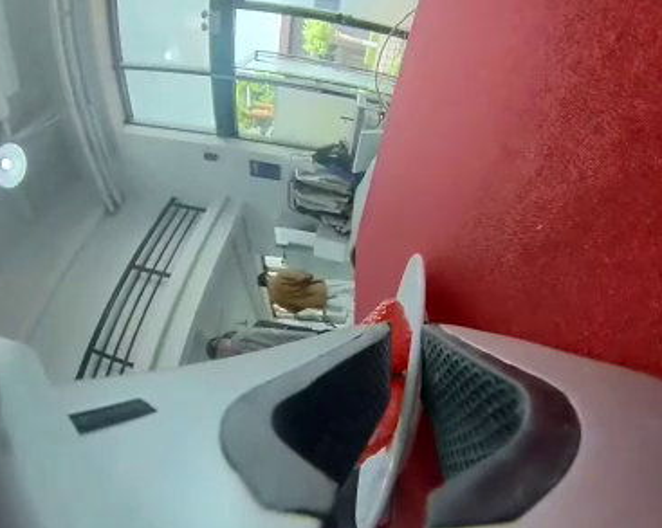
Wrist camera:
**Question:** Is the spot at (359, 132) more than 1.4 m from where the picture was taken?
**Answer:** Yes

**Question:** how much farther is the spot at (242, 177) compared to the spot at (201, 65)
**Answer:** 1.04 m

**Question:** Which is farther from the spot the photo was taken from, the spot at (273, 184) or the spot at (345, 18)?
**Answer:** The spot at (273, 184)

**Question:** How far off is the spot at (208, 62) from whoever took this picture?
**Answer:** 2.80 m

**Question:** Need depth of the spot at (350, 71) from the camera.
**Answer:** 2.78 m

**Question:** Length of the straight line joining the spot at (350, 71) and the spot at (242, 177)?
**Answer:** 2.13 m

